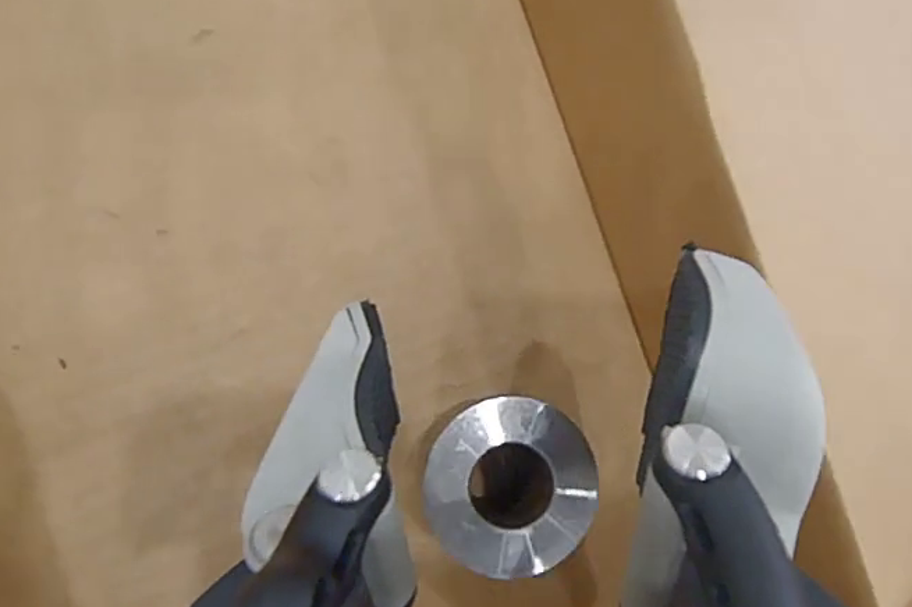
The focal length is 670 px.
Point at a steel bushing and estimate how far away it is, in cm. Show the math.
Pixel: (514, 549)
Opposite edges: (510, 396), (510, 579)
Apparent size = 579 - 396 = 183 px
Actual size ≈ 3.8 cm
Distance from the camera = focal length × actual size / apparent size = 670 × 3.8 / 183 = 13.9 cm
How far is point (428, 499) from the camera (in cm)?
13.8
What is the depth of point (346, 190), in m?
0.19
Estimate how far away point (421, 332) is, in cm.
18.9
